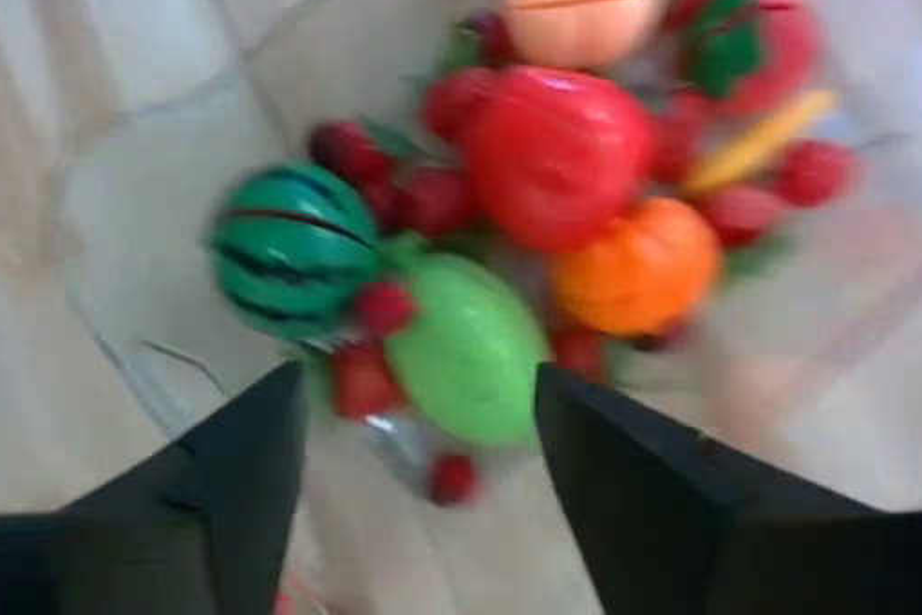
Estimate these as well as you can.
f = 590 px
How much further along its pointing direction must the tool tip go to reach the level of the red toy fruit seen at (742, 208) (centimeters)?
10.8 cm
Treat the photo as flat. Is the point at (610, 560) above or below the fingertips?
below
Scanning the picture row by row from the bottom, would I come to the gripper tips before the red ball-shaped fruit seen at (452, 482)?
no
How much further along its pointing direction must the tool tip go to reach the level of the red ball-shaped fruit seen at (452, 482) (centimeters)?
8.8 cm
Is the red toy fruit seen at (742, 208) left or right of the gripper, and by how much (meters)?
0.116 m to the right
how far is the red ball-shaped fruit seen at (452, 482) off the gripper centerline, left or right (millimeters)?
16 mm to the right
